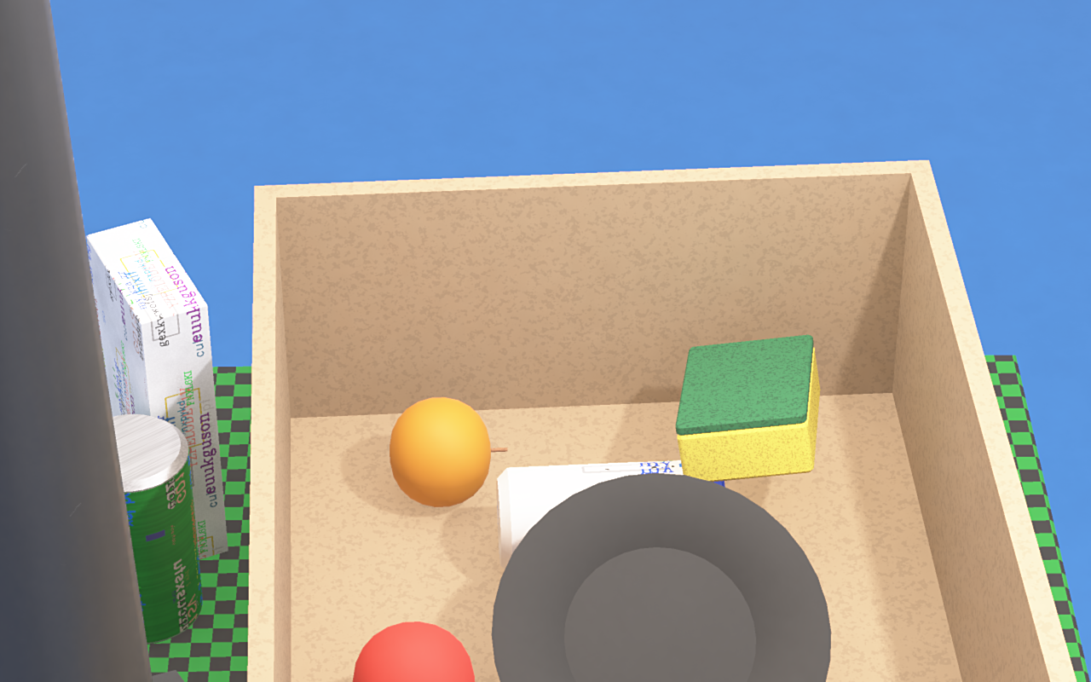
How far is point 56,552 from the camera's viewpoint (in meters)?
1.381

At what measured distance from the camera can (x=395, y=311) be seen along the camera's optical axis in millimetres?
1893

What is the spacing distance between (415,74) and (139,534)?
1.704 m

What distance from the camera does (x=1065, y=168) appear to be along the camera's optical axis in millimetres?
3242

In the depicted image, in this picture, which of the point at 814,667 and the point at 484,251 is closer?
the point at 814,667

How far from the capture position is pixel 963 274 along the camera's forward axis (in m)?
3.099

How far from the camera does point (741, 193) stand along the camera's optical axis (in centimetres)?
185.5

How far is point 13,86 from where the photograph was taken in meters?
1.286

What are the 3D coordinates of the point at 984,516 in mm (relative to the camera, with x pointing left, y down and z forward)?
(-234, 93, 1667)

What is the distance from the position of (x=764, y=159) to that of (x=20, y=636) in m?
1.939

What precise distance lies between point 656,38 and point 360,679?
1846mm

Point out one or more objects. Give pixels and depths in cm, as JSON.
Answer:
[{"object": "sponge", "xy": [749, 409], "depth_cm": 177.7}]

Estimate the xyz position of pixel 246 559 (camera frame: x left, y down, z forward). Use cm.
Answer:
(17.5, 12.8, 184.0)

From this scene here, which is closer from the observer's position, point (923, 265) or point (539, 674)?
point (539, 674)

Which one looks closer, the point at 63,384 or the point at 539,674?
the point at 63,384

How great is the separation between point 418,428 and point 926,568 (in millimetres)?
308

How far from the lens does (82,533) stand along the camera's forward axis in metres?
1.385

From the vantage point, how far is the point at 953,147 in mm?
3272
